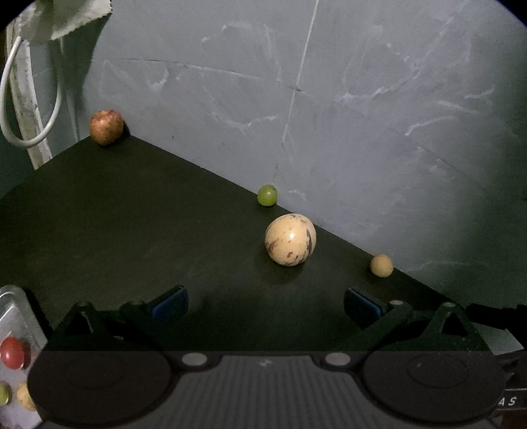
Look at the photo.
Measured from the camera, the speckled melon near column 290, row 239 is 22 centimetres away.
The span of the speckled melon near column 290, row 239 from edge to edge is 5 centimetres.
